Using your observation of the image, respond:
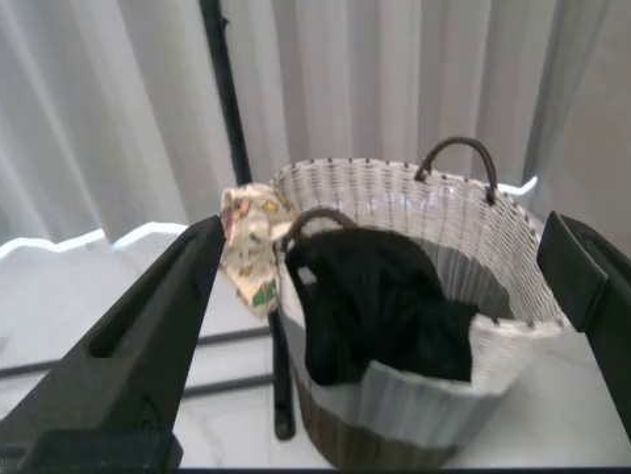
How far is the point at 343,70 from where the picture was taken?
1271 mm

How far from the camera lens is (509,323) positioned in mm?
428

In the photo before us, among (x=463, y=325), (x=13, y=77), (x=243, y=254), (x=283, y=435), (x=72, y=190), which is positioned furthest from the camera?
(x=72, y=190)

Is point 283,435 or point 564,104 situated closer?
point 283,435

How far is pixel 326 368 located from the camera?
45.1 centimetres

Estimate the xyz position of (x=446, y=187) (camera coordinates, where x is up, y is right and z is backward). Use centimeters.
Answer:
(8.4, 22.1, -70.5)

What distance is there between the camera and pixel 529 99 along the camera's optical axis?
54.05 inches

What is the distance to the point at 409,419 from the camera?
0.583m

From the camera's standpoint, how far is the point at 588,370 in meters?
0.869

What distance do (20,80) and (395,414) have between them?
1.292 meters

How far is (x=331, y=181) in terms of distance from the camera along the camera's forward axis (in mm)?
816

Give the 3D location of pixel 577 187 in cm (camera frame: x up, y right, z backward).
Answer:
(14.9, 78.9, -121.6)

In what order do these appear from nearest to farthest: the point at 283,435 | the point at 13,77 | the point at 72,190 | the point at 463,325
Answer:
the point at 463,325
the point at 283,435
the point at 13,77
the point at 72,190

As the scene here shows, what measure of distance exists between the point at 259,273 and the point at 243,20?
2.827 ft

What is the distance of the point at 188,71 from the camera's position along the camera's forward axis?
123.4 centimetres

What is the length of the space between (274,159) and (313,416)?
2.954 ft

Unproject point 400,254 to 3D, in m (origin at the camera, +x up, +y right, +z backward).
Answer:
(-0.018, 0.089, -0.442)

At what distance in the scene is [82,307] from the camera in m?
1.156

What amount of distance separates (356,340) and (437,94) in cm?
112.7

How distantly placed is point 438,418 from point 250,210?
37.2cm

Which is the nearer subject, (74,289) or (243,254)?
(243,254)

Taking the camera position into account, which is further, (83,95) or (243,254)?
(83,95)

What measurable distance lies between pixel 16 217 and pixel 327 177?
1.177 metres
